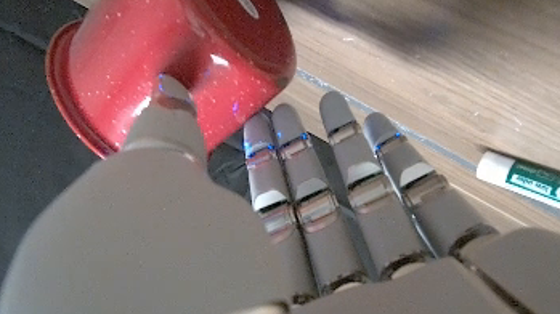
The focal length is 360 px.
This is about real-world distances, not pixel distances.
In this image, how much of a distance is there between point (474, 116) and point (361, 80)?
0.250ft

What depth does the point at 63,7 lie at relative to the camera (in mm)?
665

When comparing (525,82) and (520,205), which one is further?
(520,205)

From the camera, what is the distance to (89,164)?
62.8 centimetres

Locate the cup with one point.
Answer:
(174, 37)

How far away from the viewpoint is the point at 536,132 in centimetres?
17.9

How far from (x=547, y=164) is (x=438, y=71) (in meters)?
0.10

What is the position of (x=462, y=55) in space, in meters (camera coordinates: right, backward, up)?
(0.081, -0.158, 0.041)

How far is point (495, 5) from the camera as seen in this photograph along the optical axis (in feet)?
0.40

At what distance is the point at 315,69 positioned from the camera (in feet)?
0.92

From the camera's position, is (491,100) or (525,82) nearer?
(525,82)

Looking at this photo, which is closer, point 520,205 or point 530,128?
point 530,128

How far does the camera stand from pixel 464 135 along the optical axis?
0.773 ft

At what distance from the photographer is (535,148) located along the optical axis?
0.643 ft

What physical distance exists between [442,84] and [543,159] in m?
0.08

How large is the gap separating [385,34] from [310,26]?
0.176 ft

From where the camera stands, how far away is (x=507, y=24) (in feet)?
0.41

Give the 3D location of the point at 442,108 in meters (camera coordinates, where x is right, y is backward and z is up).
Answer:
(0.100, -0.217, 0.027)
